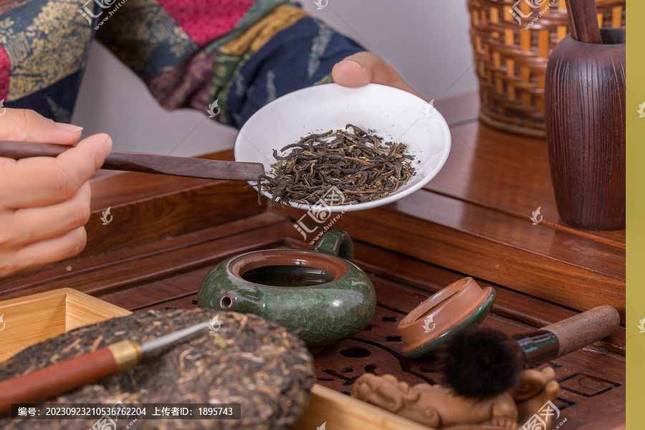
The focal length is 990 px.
Depth reading at the dark wooden vase at (588, 130)?
Around 0.601 m.
How far is the dark wooden vase at (588, 130) located from the spot at (253, 332)?
Looks like 0.274 m.
Checking: how far is the white ceramic dish at (357, 112) from my camera right now?
Depth: 0.656 m.
What's the z-distance of the brown ceramic lid at (444, 316) from the camera?
Roughly 0.500 m.
Please determine how far apart the white ceramic dish at (357, 112) and the pile of tea leaves at (337, 168) are.
0.069 m or so.
